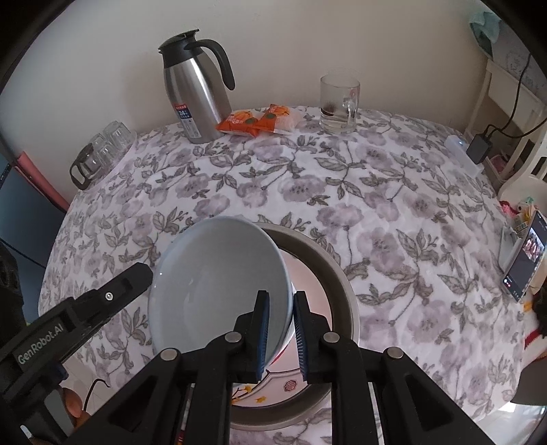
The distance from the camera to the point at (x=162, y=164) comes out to 43cm.
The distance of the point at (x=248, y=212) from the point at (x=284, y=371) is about 24cm.
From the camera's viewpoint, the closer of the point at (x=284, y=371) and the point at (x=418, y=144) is the point at (x=284, y=371).
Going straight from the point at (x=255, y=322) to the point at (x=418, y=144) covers 49cm.
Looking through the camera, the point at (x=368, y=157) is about 35cm away.
